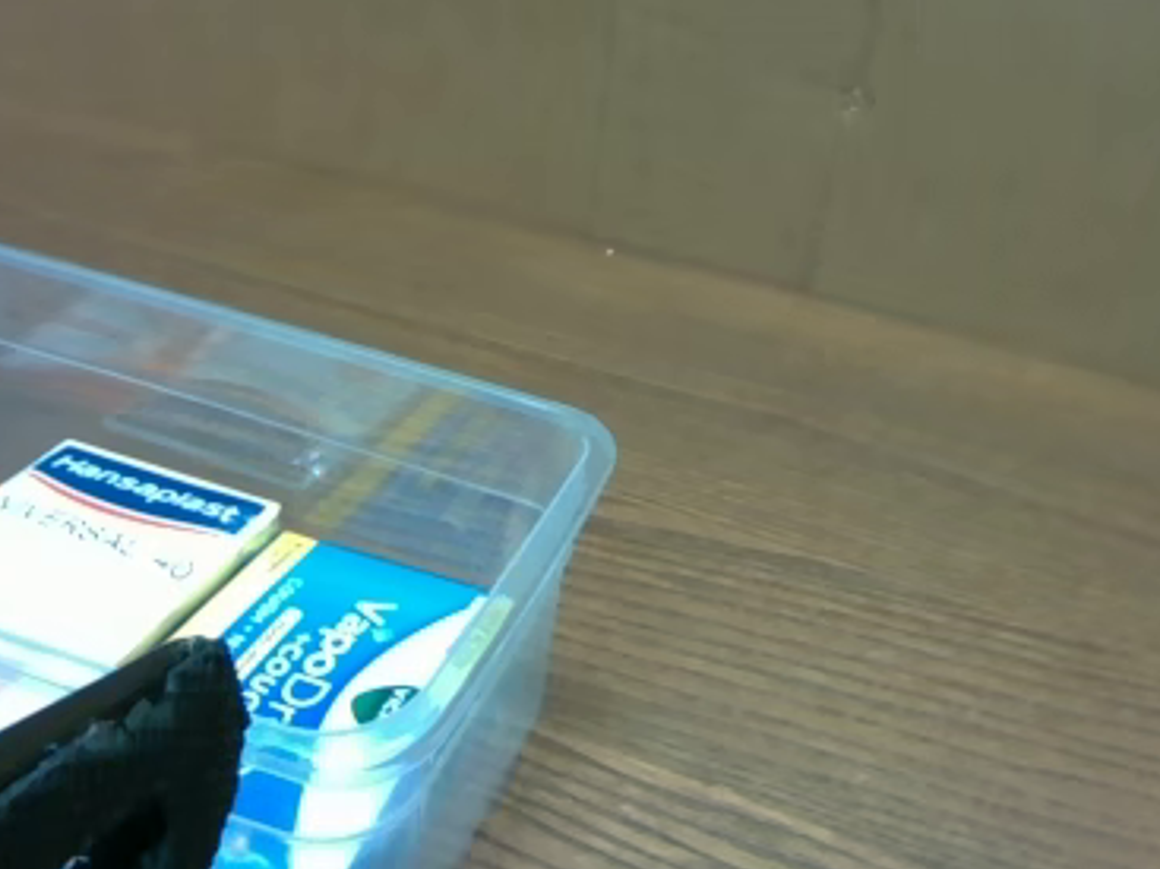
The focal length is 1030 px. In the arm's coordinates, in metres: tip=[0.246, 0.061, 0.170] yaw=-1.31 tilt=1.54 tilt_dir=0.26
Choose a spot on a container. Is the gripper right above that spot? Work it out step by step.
Container: at (431, 469)
Going straight down, the gripper lands: below the image
Gap right in the image ≈ -0.070 m
Gap up in the image ≈ 0.187 m
Image right, in the arm's axes = (cos(yaw), sin(yaw)) = (cos(-1.31), sin(-1.31)) = (0.258, -0.966)
Image up, in the arm's axes = (-sin(yaw), cos(yaw)) = (0.966, 0.258)
Move = gap right × image right + gap up × image up = -0.070 × (0.258, -0.966) + 0.187 × (0.966, 0.258) = (0.163, 0.116) m
Goal = tip + move = (0.246, 0.061) + (0.163, 0.116) = (0.409, 0.177) m
Distance to move = √(0.163² + 0.116²) = 0.200 m
Lined up (within 0.02 m)? 0.200 ≥ 0.02, so no
